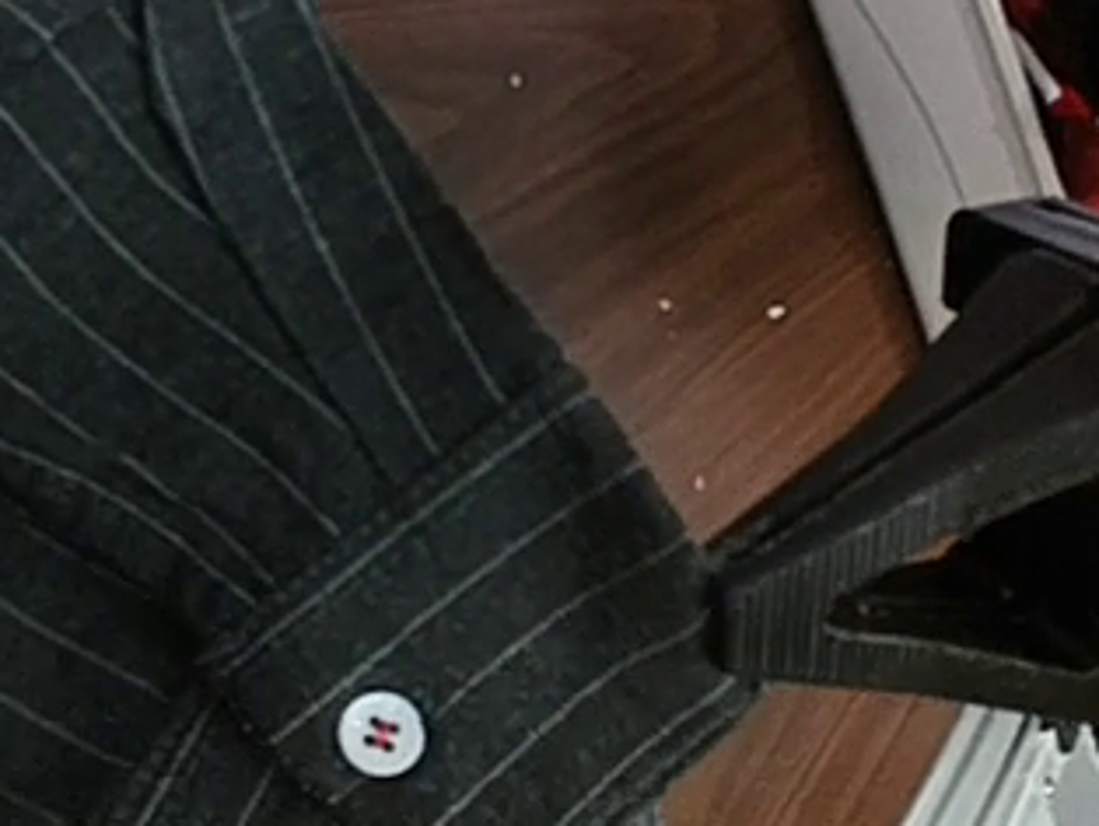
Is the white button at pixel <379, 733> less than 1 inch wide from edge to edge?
Yes.
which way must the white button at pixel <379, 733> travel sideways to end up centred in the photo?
Right.
